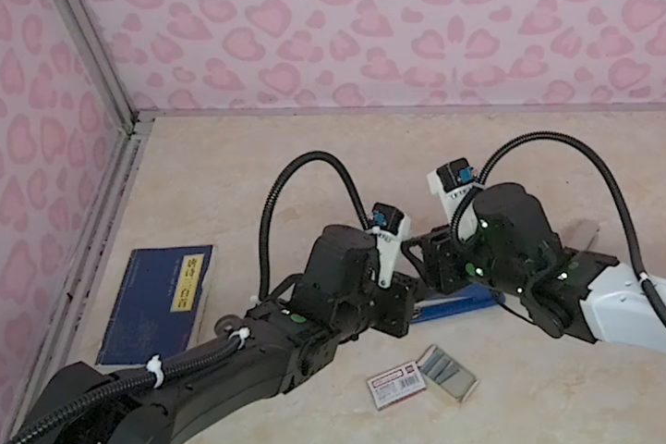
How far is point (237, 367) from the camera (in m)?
0.561
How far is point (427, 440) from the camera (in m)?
0.871
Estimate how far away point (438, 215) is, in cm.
109.4
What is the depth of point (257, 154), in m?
1.181
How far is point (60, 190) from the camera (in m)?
1.070
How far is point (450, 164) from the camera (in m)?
0.776
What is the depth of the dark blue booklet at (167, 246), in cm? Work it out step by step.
Real span ≈ 10.6 cm
Endpoints: (132, 248), (202, 245)
Span in pixels = √((202 − 132)² + (248 − 245)²) = 70 px
Focal length ≈ 690 px
Distance from the camera = focal length × real span ÷ span in pixels = 690 × 10.6 ÷ 70 = 104.5 cm
